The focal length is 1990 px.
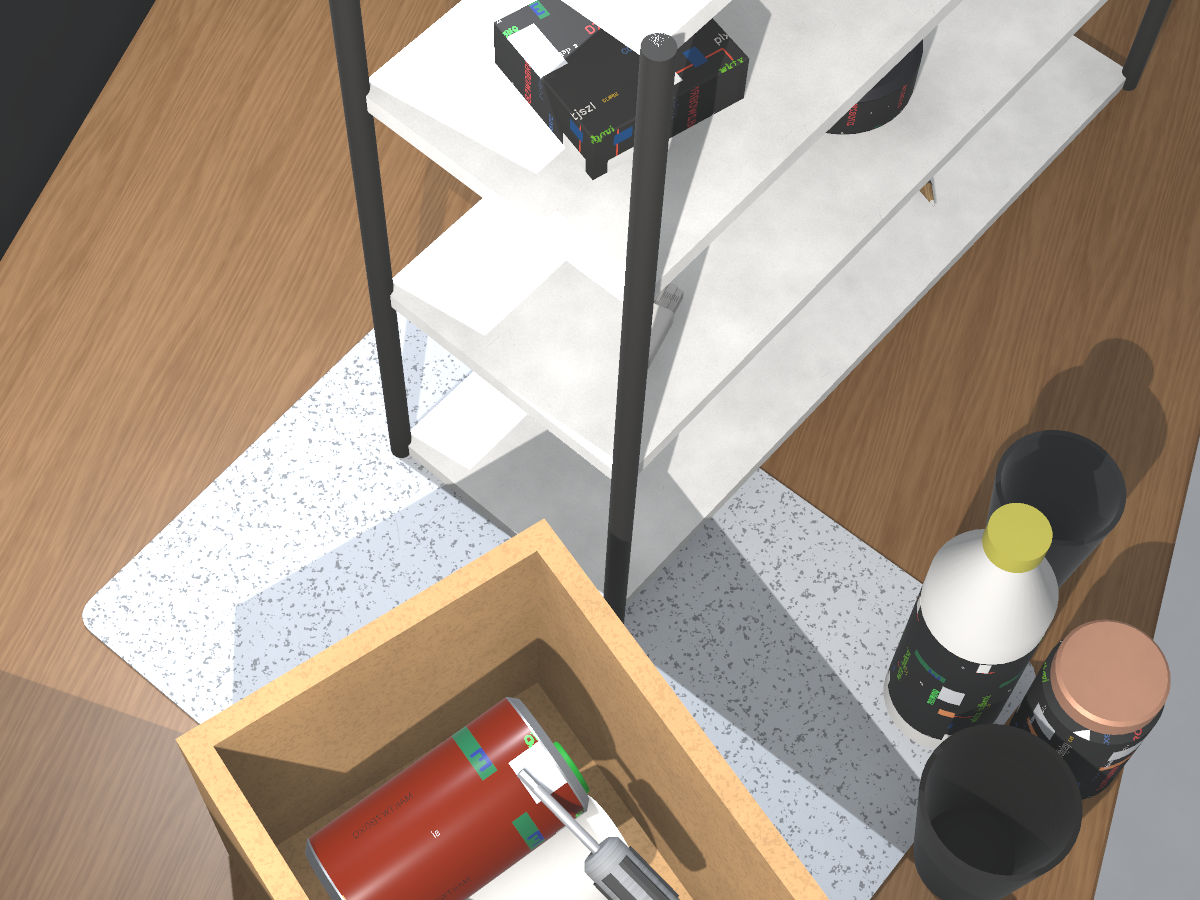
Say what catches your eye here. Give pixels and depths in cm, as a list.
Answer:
- can (450, 815): 90.3 cm
- jar (1097, 699): 98.0 cm

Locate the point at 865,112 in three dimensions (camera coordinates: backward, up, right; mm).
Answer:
(-1047, 178, 140)

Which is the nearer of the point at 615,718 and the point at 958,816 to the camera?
the point at 615,718

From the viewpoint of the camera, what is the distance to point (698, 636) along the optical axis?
111.0 cm

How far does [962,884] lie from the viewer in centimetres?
98.8

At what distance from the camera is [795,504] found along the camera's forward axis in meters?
1.151

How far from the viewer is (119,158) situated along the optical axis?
125.9 cm

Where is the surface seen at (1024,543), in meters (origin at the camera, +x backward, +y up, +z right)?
(-0.915, -0.043, 0.196)

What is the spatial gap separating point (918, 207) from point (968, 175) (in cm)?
4.2

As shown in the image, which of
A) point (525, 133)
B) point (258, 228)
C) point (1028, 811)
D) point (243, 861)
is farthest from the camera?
point (258, 228)

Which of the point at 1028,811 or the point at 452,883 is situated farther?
the point at 1028,811

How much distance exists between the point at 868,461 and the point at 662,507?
0.129 meters

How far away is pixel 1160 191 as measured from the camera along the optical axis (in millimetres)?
1269

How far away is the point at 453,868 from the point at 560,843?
88mm

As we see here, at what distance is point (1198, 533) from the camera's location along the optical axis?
2091 mm

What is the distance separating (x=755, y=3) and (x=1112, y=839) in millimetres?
1255

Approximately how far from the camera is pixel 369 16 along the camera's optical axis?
1.320 m

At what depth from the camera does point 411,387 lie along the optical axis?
1.182 meters
